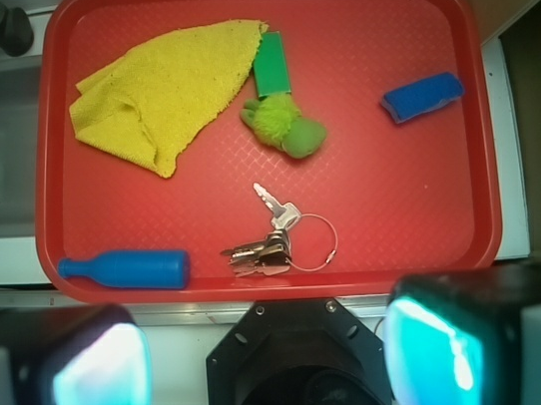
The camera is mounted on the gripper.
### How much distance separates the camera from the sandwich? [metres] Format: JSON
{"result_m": null}

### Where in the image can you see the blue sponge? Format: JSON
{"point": [423, 98]}

